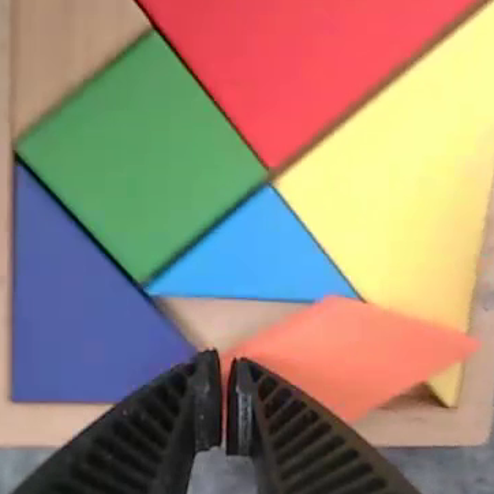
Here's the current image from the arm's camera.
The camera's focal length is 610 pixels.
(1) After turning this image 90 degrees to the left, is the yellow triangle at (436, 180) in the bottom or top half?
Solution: Top
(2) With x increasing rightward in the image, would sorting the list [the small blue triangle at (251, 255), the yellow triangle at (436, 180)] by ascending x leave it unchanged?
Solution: Yes
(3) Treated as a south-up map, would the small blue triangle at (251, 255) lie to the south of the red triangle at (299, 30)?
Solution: No
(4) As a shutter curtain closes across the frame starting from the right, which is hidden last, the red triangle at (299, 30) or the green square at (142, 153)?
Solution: The green square
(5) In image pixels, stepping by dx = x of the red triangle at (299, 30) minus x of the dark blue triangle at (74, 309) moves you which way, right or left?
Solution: Right
